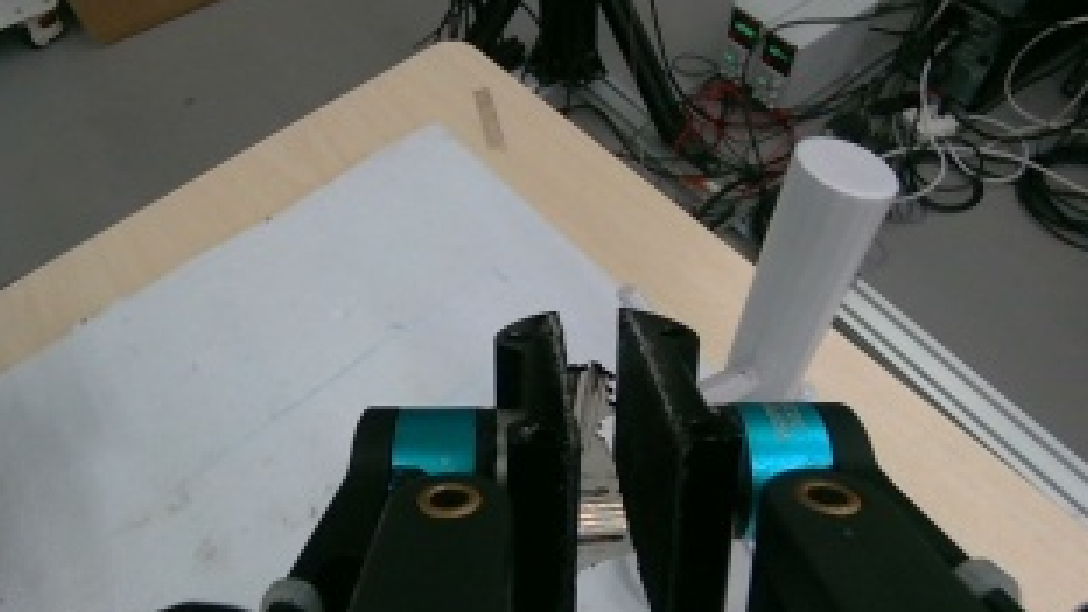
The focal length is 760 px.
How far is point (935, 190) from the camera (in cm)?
131.0
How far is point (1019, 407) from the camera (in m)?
1.099
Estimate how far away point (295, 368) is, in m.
0.434
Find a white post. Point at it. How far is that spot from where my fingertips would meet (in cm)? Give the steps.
Where the fingertips would meet: pixel (570, 393), depth ≈ 11.2 cm
White post: pixel (816, 260), depth ≈ 15.5 cm
Ahead = object depth - fingertip depth = 15.5 - 11.2 = 4.3 cm
Right of the fingertips ≈ 5.4 cm
Down from the fingertips ≈ -2.5 cm
Straight-line distance = √(ahead² + right² + down²) = √(4.3² + 5.4² + (-2.5)²) = 7.3 cm
